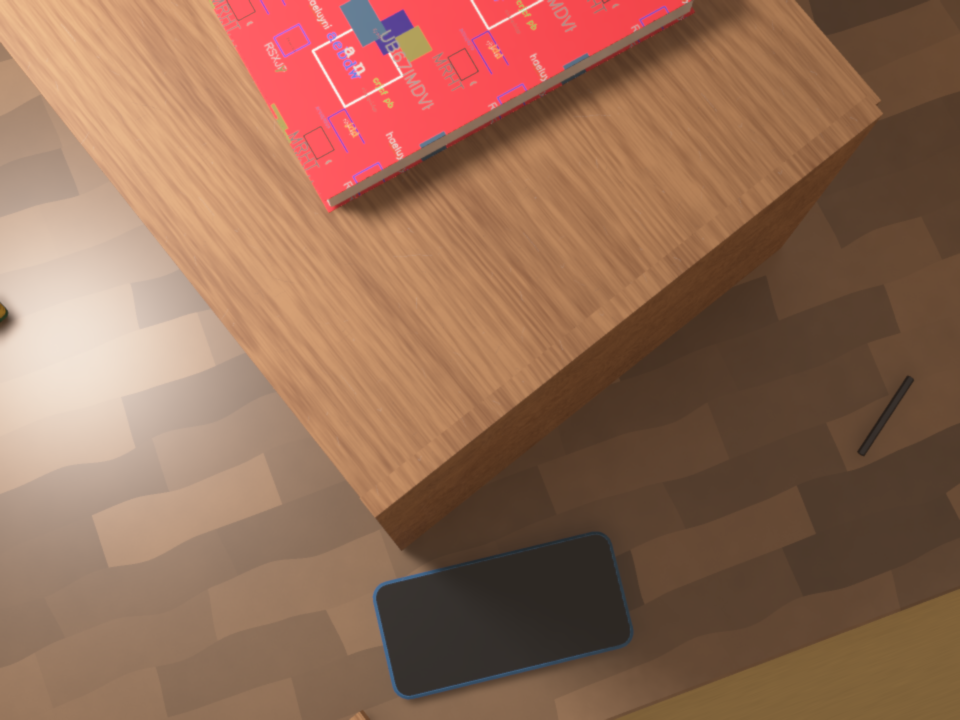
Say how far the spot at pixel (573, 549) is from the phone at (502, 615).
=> 5.7 centimetres
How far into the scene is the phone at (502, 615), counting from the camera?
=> 107.9 centimetres
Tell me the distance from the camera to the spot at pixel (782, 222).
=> 96.8 centimetres
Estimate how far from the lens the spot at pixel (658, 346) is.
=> 111.2 centimetres
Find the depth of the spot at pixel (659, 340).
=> 108.0 centimetres
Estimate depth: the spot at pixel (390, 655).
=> 107.5 centimetres
